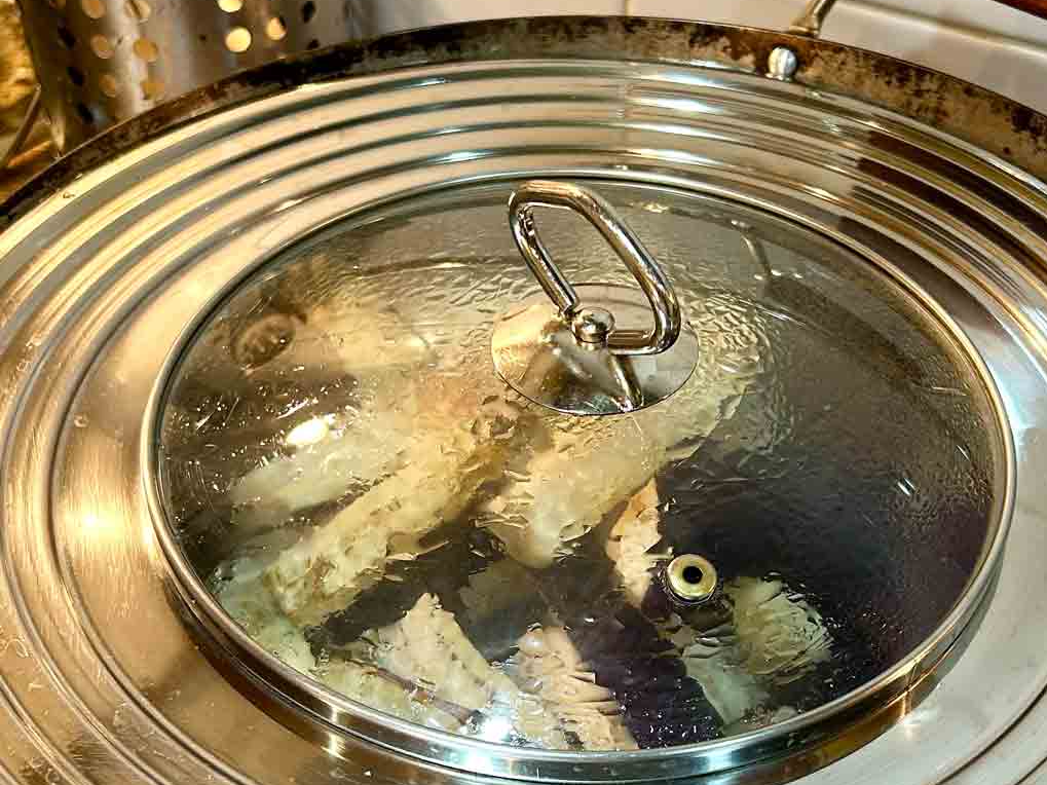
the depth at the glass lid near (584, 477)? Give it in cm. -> 49.8cm
